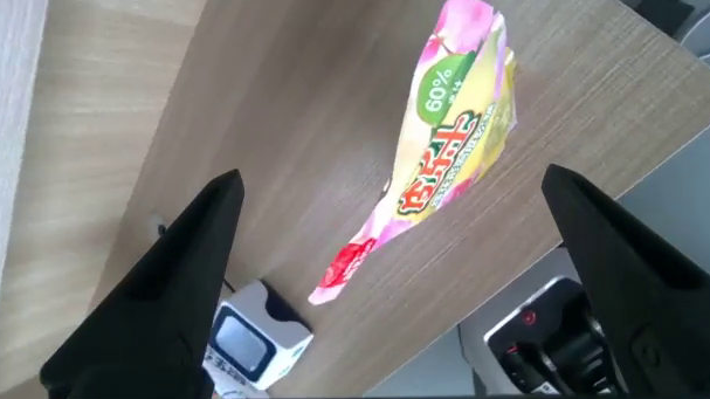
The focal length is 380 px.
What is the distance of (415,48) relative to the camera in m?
0.355

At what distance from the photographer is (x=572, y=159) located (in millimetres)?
313

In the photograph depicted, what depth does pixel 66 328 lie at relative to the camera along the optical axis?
806 mm

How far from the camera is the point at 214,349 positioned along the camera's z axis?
501mm

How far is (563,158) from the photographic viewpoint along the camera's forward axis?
1.038 ft

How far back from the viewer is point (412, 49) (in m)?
0.356
